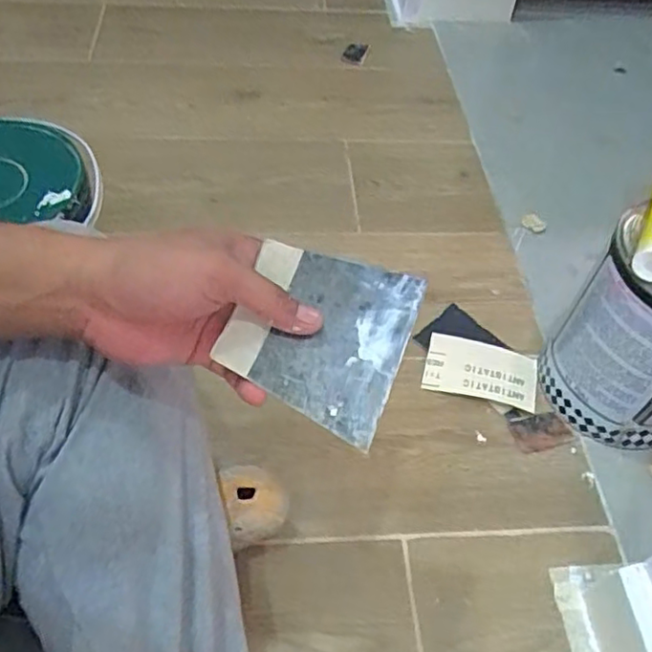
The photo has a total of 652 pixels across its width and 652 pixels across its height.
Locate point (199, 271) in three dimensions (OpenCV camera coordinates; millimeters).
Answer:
(-66, -28, 332)

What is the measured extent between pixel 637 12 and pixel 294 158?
779 millimetres

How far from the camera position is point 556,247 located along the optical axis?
2.765 ft

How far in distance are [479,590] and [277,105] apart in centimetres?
81.3

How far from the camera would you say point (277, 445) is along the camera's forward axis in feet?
2.129

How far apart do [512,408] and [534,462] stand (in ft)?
0.210

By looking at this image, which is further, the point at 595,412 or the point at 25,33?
the point at 25,33

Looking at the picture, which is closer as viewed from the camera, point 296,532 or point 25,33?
point 296,532

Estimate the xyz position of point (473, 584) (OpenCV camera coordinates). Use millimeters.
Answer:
(133, 234, 577)

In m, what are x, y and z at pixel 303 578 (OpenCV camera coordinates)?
(-0.020, 0.226, 0.567)

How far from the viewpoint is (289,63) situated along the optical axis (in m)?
1.133

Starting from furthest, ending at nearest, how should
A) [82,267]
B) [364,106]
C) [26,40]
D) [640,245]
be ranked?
[26,40] > [364,106] > [640,245] > [82,267]

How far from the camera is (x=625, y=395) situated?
612 mm

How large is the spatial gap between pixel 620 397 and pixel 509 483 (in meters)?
0.135

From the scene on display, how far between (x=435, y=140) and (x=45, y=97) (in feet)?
2.140

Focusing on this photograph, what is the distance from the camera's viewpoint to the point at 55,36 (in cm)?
123.7

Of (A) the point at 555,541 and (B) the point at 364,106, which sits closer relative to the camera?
(A) the point at 555,541

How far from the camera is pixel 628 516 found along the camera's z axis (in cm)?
67.0

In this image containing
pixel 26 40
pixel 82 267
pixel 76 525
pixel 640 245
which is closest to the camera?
pixel 82 267

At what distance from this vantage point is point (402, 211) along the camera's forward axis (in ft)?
2.988

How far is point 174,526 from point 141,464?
4.7 centimetres

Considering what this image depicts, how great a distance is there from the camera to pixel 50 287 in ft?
1.099

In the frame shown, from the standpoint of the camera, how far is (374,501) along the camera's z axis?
0.621 m
